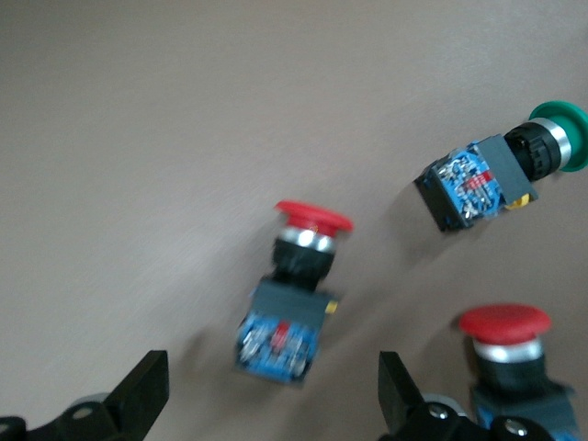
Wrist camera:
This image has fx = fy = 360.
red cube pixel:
no red cube visible
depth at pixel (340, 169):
194 millimetres
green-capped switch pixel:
(501, 169)
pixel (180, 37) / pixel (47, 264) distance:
140 millimetres
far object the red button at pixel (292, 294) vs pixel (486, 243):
pixel (486, 243)
